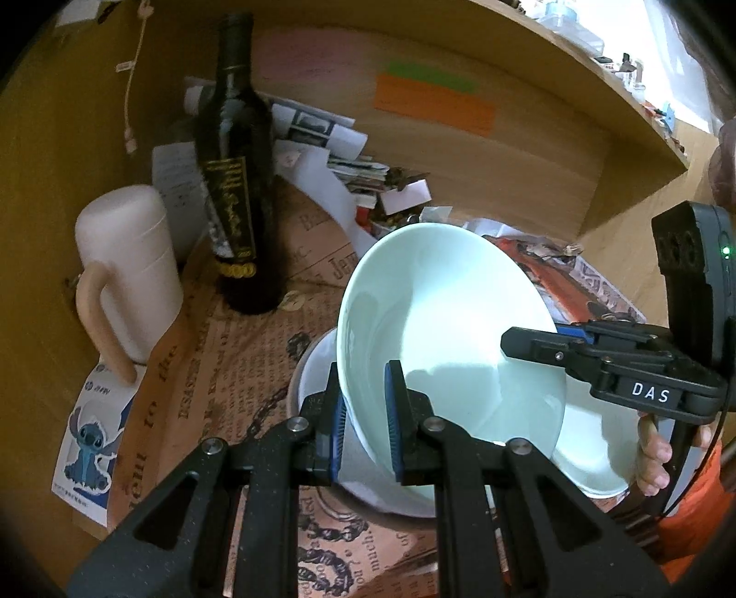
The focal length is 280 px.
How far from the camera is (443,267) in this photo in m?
0.168

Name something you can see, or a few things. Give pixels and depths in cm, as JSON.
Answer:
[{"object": "bowl", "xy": [442, 331], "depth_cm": 16.8}, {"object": "newsprint-covered tabletop", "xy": [221, 350], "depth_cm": 24.2}, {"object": "dark wine bottle", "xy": [235, 184], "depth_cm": 19.1}, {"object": "cream mug", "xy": [129, 272], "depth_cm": 14.3}]

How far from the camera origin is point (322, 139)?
273mm

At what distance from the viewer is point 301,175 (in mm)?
274

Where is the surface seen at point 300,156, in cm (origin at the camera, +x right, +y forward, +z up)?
(-6.9, 26.1, 14.6)

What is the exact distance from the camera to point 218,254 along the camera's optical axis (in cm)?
23.3

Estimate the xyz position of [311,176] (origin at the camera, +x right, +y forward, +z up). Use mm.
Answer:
(-60, 281, 131)

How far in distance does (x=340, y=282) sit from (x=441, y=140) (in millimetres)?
296

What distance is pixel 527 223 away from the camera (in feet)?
1.669

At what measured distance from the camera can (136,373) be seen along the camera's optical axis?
15.7cm

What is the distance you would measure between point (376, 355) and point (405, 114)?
38.7 cm

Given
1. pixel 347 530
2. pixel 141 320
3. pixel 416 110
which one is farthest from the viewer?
pixel 416 110

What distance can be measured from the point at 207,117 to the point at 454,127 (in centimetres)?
37.4

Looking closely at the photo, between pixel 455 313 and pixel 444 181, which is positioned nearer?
pixel 455 313

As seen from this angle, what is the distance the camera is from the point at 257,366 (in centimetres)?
22.2

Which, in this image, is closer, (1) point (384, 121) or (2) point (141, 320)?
(2) point (141, 320)

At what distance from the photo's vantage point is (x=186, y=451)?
0.153m

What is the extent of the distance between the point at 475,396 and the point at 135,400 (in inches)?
9.13
